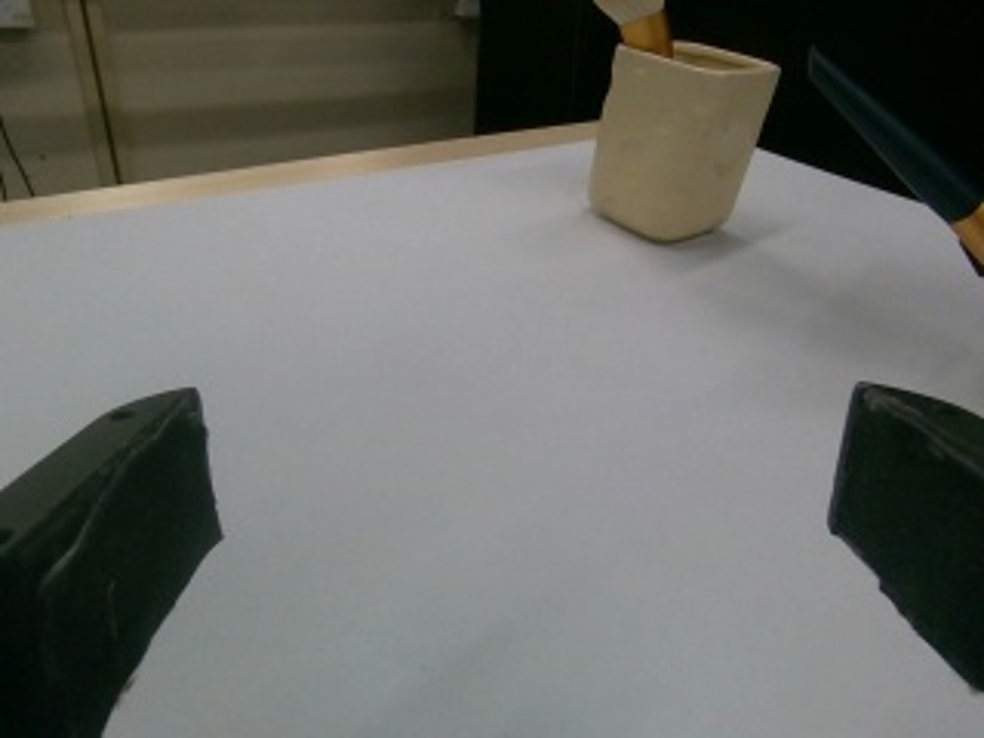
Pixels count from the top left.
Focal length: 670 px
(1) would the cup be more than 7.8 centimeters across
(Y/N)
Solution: Y
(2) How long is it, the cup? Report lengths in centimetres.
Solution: roughly 13.9 centimeters
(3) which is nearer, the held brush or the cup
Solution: the held brush
